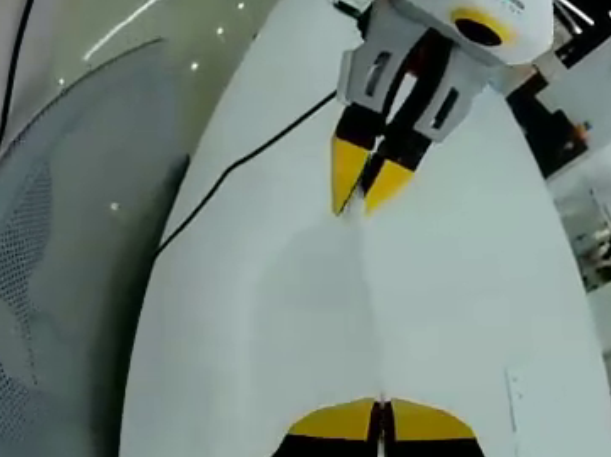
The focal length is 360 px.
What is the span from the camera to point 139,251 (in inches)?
13.99

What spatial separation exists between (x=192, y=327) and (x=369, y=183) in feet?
0.753

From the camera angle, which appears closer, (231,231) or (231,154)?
(231,231)

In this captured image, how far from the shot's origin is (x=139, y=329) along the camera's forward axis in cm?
30.5

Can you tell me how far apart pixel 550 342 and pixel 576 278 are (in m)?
0.439

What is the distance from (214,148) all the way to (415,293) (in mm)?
354

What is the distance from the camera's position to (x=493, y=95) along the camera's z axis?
1.421 meters

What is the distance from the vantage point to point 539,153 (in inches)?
91.03

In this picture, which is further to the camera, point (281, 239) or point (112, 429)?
point (281, 239)

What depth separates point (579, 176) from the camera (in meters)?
2.220

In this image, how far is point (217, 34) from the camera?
7.546ft

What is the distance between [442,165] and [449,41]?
24.92 inches

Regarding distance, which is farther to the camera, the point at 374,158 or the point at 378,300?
the point at 378,300

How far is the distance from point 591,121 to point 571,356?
98.29 inches

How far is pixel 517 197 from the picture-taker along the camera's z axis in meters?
0.933

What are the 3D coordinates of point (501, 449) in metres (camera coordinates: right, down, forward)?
(0.290, 0.357, 0.424)

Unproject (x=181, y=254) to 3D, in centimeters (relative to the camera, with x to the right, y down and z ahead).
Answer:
(-13.2, 2.7, 36.5)

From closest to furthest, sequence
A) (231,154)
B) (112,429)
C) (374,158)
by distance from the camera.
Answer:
(374,158)
(112,429)
(231,154)

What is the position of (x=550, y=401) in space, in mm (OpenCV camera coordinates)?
(485, 368, 545)

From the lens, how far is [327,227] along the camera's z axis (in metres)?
0.488

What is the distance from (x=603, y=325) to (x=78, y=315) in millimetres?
2720

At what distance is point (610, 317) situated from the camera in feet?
5.616

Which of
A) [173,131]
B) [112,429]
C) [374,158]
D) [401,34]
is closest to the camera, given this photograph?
[401,34]
